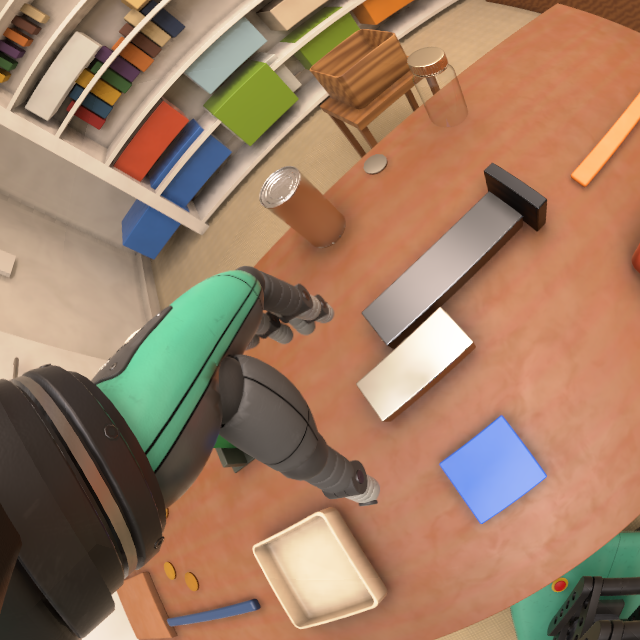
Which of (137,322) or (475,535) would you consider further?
(137,322)

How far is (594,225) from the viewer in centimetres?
30.5

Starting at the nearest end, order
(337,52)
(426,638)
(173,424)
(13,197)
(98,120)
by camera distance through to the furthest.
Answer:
1. (173,424)
2. (426,638)
3. (337,52)
4. (98,120)
5. (13,197)

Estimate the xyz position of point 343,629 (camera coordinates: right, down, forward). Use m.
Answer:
(0.033, 0.441, 0.324)

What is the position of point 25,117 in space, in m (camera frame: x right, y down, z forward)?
(-1.575, -1.083, 1.021)

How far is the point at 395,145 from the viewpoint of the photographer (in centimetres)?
50.8

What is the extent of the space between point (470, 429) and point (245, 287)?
0.33m

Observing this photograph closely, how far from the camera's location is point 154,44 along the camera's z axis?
1246mm

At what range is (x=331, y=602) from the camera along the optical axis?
0.34 metres

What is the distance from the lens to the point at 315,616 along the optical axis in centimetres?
34.5

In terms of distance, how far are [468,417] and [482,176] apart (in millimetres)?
333

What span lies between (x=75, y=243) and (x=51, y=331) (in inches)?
38.49

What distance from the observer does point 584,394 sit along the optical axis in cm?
27.6

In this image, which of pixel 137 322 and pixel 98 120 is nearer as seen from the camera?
pixel 98 120

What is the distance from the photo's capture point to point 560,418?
0.934 ft

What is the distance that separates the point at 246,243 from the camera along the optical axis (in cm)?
189.8

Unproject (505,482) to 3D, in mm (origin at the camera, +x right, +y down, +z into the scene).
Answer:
(198, 174, 286)

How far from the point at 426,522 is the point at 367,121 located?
4.160ft

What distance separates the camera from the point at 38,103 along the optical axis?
103.8cm

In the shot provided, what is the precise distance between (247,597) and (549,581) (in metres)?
0.46

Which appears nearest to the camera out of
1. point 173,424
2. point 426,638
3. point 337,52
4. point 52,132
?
point 173,424

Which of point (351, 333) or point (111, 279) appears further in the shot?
point (111, 279)

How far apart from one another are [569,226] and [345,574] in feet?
1.77
